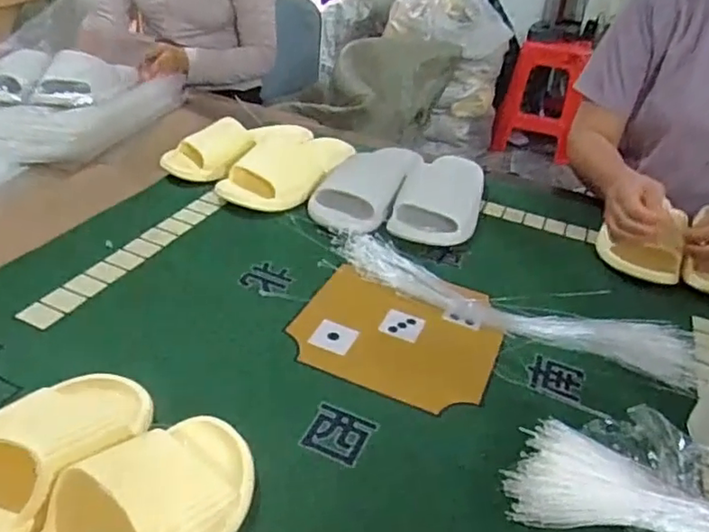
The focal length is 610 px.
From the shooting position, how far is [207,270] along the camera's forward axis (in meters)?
0.719

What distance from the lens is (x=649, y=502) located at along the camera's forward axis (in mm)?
470

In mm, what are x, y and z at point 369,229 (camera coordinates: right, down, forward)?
(21, -49, 815)

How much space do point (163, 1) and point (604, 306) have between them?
3.877 ft

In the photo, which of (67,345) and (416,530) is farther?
(67,345)

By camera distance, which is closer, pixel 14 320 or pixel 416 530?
pixel 416 530

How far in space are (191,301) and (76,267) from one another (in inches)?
5.91

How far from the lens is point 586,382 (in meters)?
0.628

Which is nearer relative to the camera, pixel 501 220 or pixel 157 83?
pixel 501 220

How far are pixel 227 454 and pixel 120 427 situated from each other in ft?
0.290

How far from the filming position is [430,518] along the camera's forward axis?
494mm

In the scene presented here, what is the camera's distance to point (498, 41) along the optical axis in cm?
259.4

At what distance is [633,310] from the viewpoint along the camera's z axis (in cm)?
74.5

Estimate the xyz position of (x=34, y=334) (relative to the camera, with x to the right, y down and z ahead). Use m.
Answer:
(-0.316, 0.067, 0.603)

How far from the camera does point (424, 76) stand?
59.01 inches

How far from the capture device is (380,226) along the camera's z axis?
32.33 inches

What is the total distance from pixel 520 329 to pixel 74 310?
0.487 m

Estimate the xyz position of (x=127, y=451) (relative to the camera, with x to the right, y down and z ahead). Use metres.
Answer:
(-0.166, 0.135, 0.445)

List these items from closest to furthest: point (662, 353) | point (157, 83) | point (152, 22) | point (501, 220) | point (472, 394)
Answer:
point (472, 394) < point (662, 353) < point (501, 220) < point (157, 83) < point (152, 22)

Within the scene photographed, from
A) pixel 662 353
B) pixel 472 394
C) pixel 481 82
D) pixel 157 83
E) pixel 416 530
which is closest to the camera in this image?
pixel 416 530

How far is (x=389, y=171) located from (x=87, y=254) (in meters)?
0.420

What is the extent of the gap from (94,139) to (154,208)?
0.243 metres

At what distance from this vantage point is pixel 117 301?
658 millimetres
